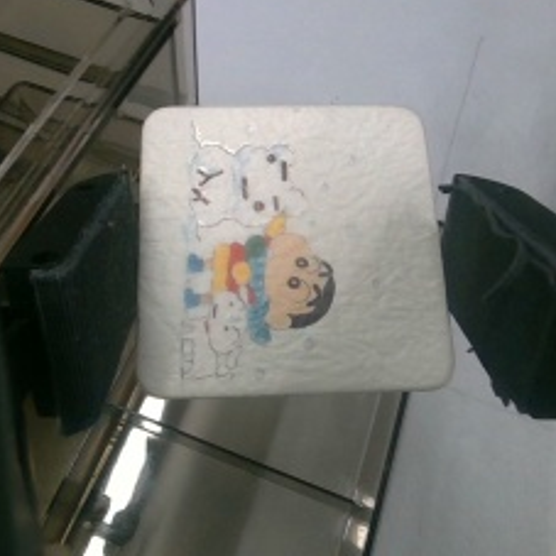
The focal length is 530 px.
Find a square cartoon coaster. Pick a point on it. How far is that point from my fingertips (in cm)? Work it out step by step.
Where the fingertips would meet: pixel (278, 239), depth: about 10.8 cm
Square cartoon coaster: pixel (292, 282), depth: about 9.0 cm
Ahead = object depth - fingertip depth = 9.0 - 10.8 = -1.8 cm
Right of the fingertips: about 0.2 cm
Down from the fingertips: about 0.8 cm
Total distance = sqrt(ahead^2 + right^2 + down^2) = sqrt((-1.8)^2 + 0.2^2 + 0.8^2) = 2.0 cm
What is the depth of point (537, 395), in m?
0.078
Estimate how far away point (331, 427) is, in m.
0.180
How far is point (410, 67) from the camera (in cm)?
26.4
